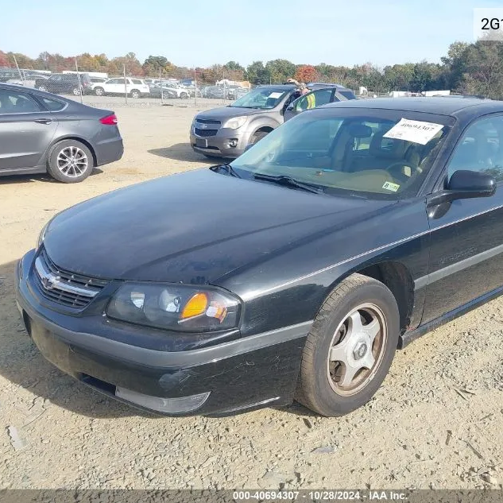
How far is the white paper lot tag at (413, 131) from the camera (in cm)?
343.4
